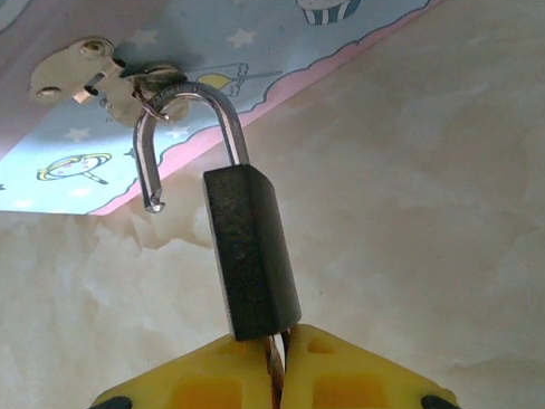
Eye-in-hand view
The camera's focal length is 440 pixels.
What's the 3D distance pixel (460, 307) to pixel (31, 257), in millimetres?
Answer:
Straight-line distance, pixel (460, 307) to pixel (31, 257): 190 mm.
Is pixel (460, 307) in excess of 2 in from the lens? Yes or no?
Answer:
Yes
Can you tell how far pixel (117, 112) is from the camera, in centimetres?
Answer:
Pixel (117, 112) lies at roughly 10.5 cm from the camera.
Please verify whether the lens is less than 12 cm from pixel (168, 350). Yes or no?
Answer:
No
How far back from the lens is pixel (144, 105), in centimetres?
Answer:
Seen from the camera, pixel (144, 105) lies at a depth of 10.0 cm.
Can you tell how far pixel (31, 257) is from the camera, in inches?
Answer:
Pixel (31, 257) is at a depth of 8.2 in.
